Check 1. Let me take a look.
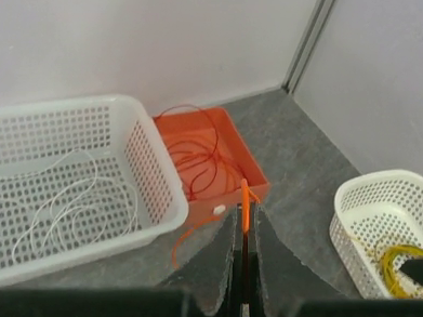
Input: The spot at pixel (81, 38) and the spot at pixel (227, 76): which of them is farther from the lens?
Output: the spot at pixel (227, 76)
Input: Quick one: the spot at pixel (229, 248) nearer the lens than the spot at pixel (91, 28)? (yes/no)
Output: yes
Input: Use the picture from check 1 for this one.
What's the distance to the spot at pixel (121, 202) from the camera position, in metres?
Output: 0.694 m
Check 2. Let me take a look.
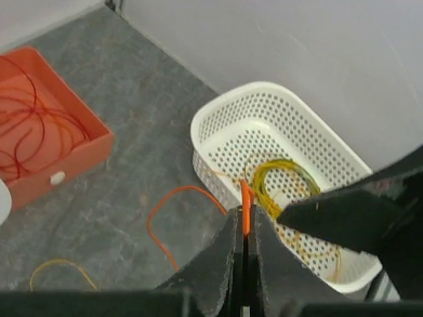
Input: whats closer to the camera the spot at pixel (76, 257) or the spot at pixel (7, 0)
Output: the spot at pixel (76, 257)
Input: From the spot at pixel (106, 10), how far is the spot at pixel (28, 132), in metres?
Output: 0.323 m
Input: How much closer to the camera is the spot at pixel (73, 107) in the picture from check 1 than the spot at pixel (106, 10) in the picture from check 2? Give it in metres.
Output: 0.159 m
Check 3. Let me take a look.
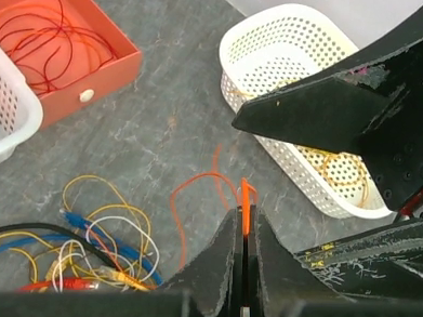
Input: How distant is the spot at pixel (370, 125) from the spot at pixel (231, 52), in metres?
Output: 0.481 m
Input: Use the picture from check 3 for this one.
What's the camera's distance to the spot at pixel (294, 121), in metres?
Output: 0.193 m
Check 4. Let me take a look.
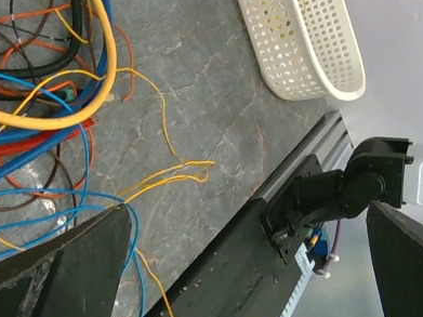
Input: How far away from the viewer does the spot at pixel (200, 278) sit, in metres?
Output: 0.372 m
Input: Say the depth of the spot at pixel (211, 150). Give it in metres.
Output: 0.435 m
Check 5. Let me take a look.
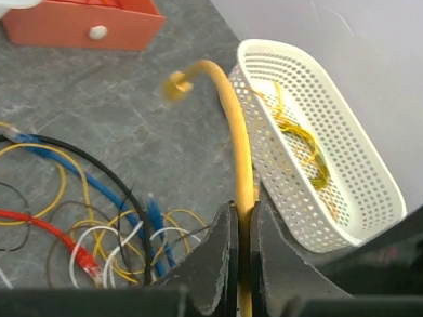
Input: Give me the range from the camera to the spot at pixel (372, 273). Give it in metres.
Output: 0.184 m
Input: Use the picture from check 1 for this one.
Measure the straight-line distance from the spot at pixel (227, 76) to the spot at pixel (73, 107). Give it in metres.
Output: 0.335 m
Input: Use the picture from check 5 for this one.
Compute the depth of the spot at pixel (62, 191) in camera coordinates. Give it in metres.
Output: 0.426 m
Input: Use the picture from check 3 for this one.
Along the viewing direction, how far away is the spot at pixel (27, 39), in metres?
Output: 0.630 m
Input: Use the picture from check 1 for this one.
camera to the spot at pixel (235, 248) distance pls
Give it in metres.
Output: 0.102 m
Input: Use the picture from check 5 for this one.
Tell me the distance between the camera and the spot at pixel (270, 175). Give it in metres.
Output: 0.592 m
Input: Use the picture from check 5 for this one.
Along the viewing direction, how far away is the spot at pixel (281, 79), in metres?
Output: 0.765 m
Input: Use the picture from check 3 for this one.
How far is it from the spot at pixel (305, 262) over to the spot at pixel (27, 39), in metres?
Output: 0.613 m
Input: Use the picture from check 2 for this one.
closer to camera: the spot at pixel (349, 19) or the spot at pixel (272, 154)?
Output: the spot at pixel (349, 19)
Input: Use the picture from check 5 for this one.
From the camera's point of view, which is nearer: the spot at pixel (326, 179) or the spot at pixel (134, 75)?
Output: the spot at pixel (134, 75)
